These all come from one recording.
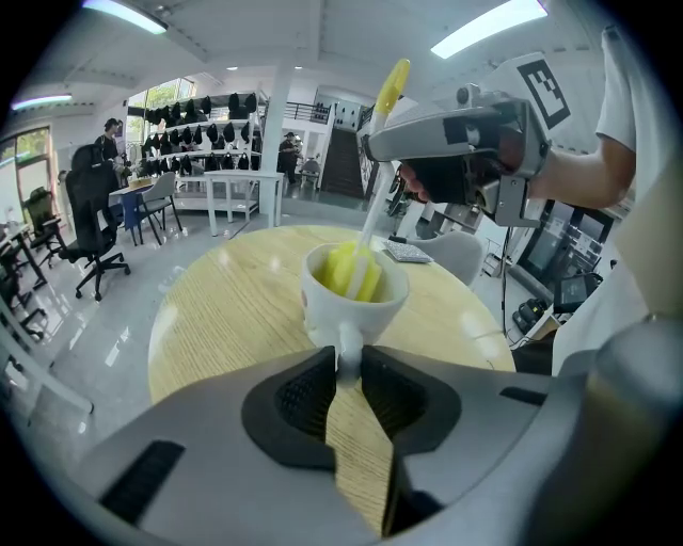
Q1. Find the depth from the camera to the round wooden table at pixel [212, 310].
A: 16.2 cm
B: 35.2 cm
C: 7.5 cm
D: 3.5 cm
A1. A

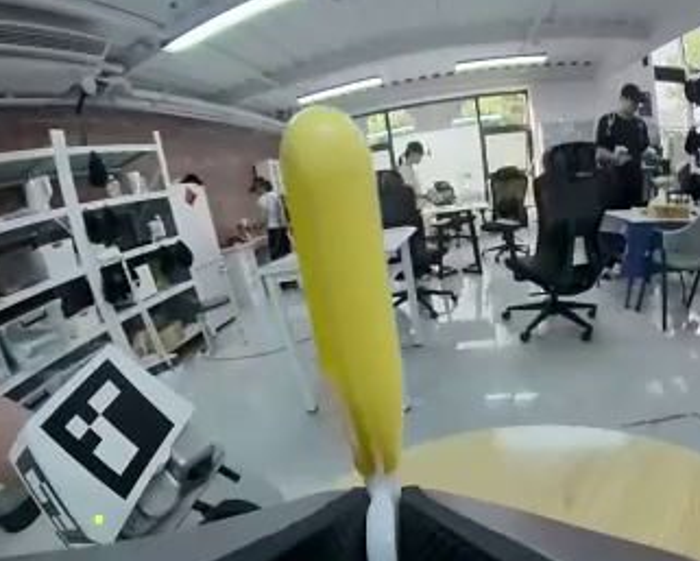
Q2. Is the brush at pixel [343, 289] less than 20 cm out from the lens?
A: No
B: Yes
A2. B

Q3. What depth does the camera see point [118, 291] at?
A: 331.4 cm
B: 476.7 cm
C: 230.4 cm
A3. C

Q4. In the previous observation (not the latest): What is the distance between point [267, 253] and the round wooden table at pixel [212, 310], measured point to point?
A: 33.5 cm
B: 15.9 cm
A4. B

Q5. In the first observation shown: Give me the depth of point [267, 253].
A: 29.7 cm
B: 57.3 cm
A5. A

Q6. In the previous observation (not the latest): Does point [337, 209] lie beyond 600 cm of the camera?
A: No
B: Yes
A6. A

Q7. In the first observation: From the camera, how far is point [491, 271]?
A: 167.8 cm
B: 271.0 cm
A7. B

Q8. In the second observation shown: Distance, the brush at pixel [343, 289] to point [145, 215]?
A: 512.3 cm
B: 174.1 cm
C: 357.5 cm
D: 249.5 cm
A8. C

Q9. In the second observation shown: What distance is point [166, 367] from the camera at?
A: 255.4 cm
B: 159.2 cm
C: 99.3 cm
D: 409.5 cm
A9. A

